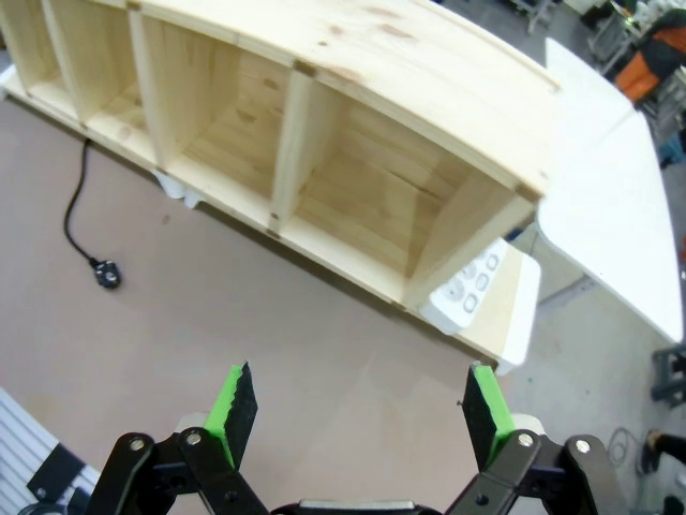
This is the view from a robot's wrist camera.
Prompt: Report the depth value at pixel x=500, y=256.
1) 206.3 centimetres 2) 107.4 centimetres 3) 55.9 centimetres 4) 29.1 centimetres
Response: 3)

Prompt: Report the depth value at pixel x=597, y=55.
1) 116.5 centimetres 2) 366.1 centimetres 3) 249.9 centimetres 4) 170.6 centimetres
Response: 2)

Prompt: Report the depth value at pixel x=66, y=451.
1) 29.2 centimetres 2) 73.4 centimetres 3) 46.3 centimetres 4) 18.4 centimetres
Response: 3)

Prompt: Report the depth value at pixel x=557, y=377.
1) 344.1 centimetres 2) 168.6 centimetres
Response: 2)

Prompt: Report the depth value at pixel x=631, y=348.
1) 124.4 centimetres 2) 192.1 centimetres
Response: 2)

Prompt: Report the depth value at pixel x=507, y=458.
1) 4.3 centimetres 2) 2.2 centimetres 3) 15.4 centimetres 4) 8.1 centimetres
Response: 4)

